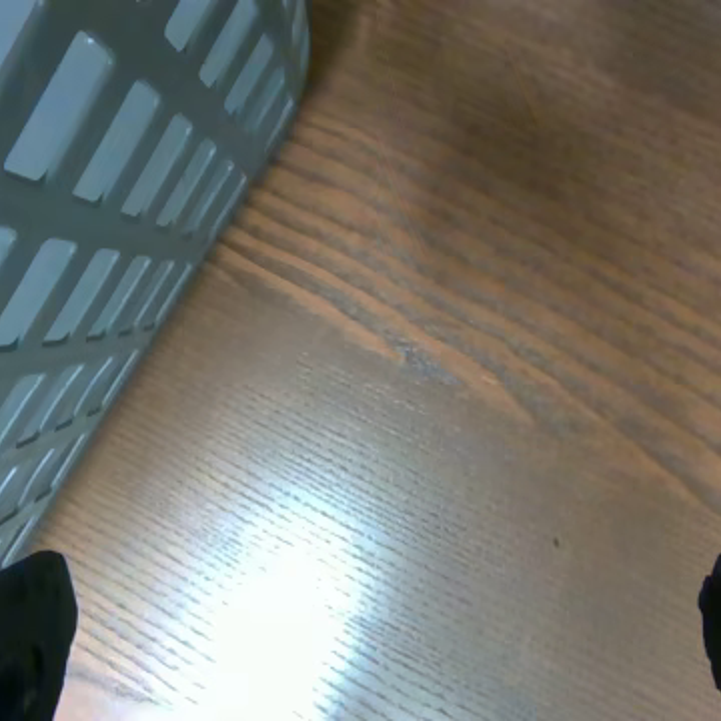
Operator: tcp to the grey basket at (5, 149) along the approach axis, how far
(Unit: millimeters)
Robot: 36 millimeters
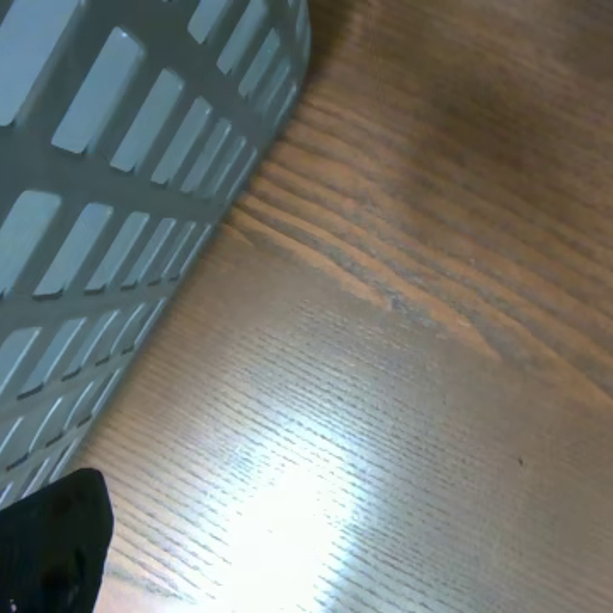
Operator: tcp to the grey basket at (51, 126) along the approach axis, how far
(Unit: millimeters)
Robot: 36 millimeters
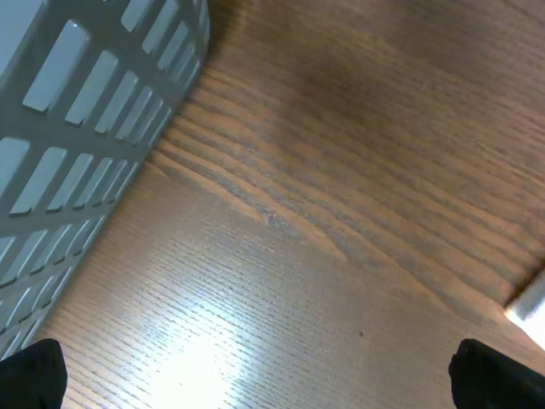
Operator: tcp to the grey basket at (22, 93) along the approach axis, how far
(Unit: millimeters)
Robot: 37 millimeters
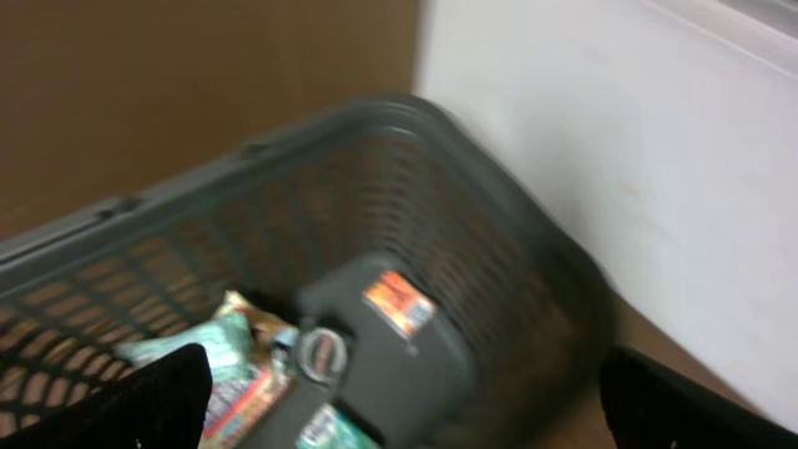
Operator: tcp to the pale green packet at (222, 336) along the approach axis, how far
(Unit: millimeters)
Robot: 237 millimeters
